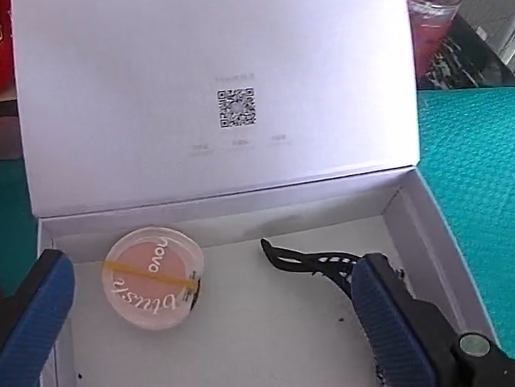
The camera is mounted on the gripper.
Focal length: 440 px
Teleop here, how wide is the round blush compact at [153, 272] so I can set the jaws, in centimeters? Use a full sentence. The width across the round blush compact at [153, 272] works out to 5.1 cm.
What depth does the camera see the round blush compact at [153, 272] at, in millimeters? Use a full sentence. In camera coordinates, the round blush compact at [153, 272] has a depth of 215 mm.
